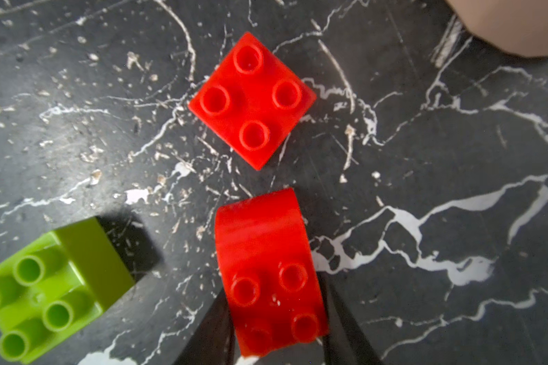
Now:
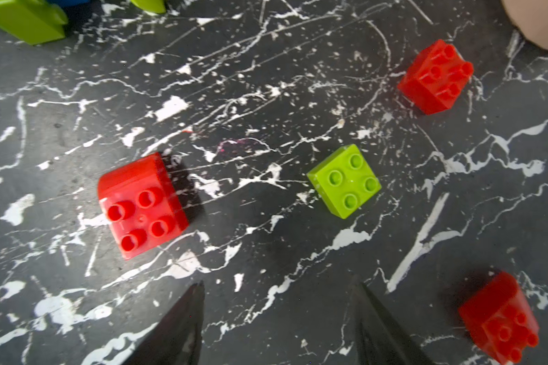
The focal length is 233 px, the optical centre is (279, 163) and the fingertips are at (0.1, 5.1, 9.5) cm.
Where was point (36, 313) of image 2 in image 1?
out of view
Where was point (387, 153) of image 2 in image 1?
[178, 231]
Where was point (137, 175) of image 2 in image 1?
out of view
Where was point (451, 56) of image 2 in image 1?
[251, 70]
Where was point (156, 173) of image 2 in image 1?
out of view
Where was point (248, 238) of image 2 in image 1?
out of view
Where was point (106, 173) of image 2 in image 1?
out of view
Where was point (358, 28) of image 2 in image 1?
[136, 12]
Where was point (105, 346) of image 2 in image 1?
out of view
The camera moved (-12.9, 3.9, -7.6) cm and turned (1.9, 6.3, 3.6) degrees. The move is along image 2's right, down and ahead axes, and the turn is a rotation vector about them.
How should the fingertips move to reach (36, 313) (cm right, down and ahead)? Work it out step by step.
In image 1: out of view, so can't triangulate
Depth by eye ~ 13.4 cm
Right of the camera ~ -14.0 cm
Down from the camera ~ 8.1 cm
From the fingertips = (right, down, depth) - fingertips = (-14.0, 8.1, 13.4) - (0.1, 5.1, 9.5) = (-14.1, 3.0, 3.9) cm
If I closed now, would that point be between the fingertips? no
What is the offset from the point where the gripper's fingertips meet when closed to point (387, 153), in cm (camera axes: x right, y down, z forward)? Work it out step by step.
In image 1: (178, 231)
Lens distortion: small
Without the rotation = (178, 231) rotated by (-1.9, -6.3, -3.6) degrees = (150, 251)
Parallax in x = 150 - 387 = -237 px
Pixels from centre = 150 - 279 = -129 px
Depth = (focal length * move right - pixels from centre * move ahead) / parallax = (233 * (-12.9) - (-129) * (-7.6)) / (-237) = (-3005.7 - 980.4) / (-237) = -3986.1 / (-237) = 16.8 cm
Right of the camera = (x - centre x) * depth / focal length = (387 - 279) * 16.8 / 233 = 7.8 cm
Down from the camera = (y - centre y) * depth / focal length = (153 - 163) * 16.8 / 233 = -0.7 cm
From the fingertips = (right, down, depth) - fingertips = (7.8, -0.7, 16.8) - (0.1, 5.1, 9.5) = (7.7, -5.8, 7.3) cm
If I closed now, would that point be between the fingertips? no
